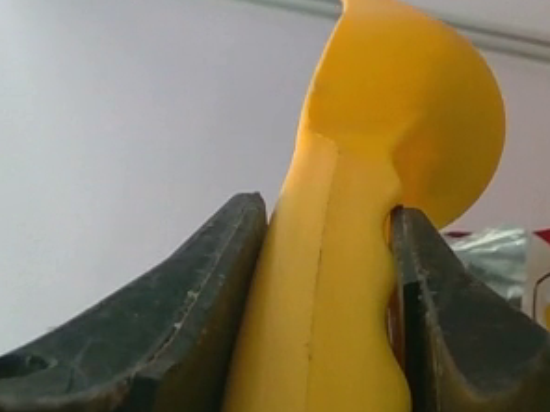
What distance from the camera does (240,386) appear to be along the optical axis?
0.340ft

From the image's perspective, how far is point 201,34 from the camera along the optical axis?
108.9cm

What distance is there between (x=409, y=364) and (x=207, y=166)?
3.068 feet

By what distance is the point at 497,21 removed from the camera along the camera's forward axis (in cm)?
104.0

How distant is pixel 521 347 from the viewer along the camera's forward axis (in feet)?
0.261

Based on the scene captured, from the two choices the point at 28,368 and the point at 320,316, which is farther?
the point at 320,316

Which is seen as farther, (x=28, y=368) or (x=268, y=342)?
(x=268, y=342)

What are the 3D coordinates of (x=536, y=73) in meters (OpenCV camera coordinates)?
(0.357, -0.180, 1.046)

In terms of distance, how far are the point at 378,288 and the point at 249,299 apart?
0.062 ft

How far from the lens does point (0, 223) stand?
3.331ft

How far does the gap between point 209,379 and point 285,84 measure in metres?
0.974

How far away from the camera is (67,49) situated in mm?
1092

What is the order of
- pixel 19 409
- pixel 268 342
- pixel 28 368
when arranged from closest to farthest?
1. pixel 19 409
2. pixel 28 368
3. pixel 268 342

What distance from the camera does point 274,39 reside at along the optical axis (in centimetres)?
108.1

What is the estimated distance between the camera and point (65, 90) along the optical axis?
1072 millimetres

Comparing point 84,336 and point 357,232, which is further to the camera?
point 357,232

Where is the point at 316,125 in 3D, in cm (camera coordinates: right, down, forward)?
(0.9, -1.7, 16.4)

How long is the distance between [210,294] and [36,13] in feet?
3.602

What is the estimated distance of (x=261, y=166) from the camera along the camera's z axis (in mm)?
1022

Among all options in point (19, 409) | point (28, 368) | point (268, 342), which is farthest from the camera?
point (268, 342)

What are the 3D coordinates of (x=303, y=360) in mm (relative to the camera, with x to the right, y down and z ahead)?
(4, 19, 103)

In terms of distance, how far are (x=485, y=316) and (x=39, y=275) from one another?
95.3 centimetres

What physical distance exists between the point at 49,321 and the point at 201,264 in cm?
90.5
